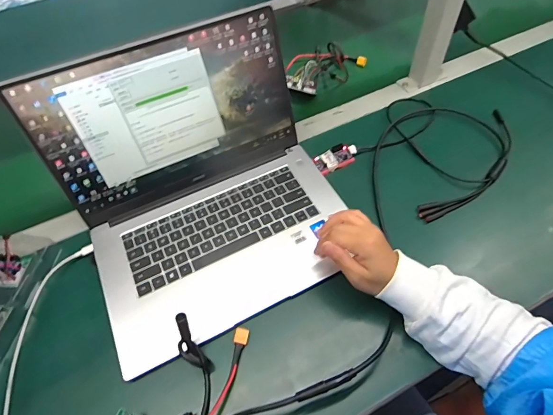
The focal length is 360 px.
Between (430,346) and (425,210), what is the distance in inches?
7.84

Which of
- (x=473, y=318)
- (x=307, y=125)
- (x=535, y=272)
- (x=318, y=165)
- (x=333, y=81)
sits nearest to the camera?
(x=473, y=318)

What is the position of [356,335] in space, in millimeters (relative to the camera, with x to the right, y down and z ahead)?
(100, 159, 452)

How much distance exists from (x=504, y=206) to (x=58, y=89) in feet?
2.079

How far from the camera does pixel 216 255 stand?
50.8cm

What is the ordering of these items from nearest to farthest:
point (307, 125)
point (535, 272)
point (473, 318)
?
point (473, 318), point (535, 272), point (307, 125)

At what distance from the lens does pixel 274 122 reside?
0.580 meters

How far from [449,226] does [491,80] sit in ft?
1.341

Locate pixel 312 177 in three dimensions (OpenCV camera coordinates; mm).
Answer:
(57, -48, 575)

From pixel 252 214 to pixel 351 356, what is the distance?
236mm

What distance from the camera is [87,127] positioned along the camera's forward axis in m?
0.471

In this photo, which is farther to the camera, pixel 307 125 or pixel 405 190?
pixel 307 125

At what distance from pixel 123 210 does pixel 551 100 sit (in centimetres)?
78.4

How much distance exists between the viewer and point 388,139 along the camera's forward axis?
625 mm

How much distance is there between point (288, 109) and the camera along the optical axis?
580 mm

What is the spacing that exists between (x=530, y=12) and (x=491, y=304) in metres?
0.987

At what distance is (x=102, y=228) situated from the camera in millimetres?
540

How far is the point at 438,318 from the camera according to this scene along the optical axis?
1.296 feet

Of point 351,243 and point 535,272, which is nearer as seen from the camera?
point 351,243

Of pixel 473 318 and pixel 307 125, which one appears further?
pixel 307 125

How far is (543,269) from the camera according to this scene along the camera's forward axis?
0.482 meters

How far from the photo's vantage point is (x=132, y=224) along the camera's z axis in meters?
0.541

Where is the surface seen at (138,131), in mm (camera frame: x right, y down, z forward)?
(-193, -106, 499)
